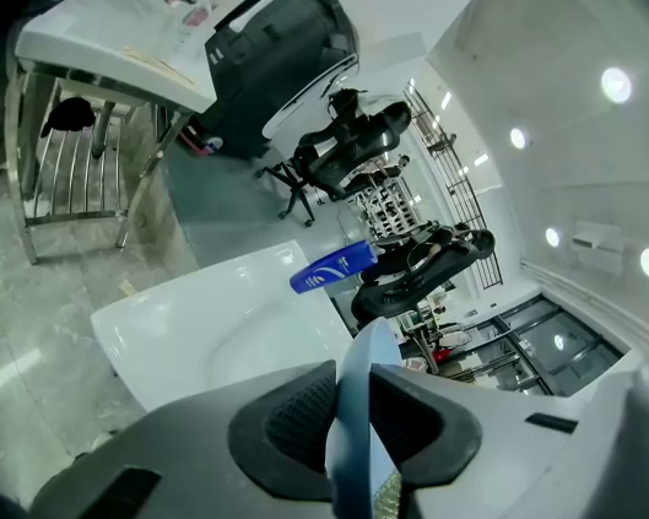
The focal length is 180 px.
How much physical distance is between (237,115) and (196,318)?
3.673 ft

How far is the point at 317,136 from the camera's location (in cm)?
123.3

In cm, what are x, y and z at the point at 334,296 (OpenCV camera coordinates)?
(7.5, 29.2, 144.5)

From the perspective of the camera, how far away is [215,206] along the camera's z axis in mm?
934

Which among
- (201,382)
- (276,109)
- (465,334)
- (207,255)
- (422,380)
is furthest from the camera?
(465,334)

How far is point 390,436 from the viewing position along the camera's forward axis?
0.208 ft

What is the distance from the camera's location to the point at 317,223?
2.040 m

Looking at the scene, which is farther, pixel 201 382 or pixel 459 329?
pixel 459 329

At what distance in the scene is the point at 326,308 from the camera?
450mm

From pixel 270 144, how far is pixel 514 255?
750.6 cm

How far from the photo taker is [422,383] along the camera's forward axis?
6.5cm

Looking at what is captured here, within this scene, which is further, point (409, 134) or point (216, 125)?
point (409, 134)

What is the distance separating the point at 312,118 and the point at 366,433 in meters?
2.236

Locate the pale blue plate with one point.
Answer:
(362, 362)

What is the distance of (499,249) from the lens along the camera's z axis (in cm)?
467.0

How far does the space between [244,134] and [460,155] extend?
657.5 centimetres

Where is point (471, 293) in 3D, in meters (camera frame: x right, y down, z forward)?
(5.008, 1.113, 5.104)

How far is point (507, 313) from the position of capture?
13.010 feet
